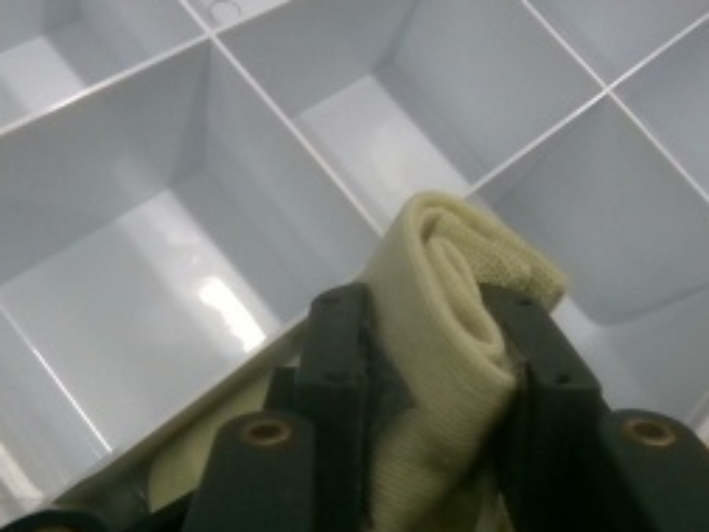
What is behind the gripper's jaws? A pale grey tray with compartments
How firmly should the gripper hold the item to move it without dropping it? Firmly, since it's soft fabric
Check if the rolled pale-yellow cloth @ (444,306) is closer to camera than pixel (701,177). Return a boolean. True
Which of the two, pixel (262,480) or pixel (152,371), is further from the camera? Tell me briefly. The more distant is pixel (152,371).
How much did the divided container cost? The photo doesn't show a price, so I can't tell what it cost.
